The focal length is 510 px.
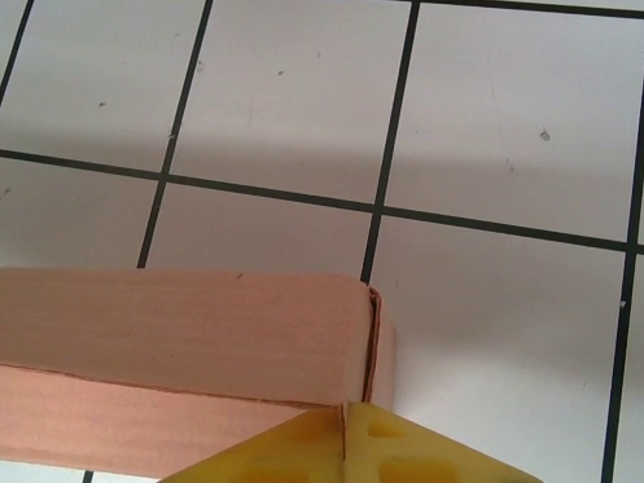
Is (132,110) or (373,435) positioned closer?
(373,435)

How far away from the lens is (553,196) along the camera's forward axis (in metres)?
0.20

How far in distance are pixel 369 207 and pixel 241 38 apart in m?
0.10

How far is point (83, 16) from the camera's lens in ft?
0.86

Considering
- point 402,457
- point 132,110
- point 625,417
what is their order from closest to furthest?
point 402,457, point 625,417, point 132,110

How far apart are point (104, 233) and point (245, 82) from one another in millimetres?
95

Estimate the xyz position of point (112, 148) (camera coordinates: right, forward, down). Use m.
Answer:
(-0.099, 0.244, -0.044)

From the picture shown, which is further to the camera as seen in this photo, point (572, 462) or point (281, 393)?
point (572, 462)

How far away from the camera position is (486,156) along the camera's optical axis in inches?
8.34

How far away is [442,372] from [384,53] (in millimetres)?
140

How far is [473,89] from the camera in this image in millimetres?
218

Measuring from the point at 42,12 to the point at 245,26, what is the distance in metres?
0.11

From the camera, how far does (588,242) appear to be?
0.20m

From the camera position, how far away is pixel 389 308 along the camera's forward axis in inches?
8.14

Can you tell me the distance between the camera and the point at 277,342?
0.321 feet

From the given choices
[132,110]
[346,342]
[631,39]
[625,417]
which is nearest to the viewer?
[346,342]

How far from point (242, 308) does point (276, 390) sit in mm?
22

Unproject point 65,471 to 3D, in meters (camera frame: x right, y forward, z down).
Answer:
(-0.109, 0.216, 0.098)

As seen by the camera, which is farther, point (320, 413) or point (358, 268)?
point (358, 268)

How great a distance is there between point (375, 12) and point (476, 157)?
83 mm

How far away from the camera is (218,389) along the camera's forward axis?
9.2cm

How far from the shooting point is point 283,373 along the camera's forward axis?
9.2 cm

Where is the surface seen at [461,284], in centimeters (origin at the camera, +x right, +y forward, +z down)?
(5.6, 20.3, 1.7)
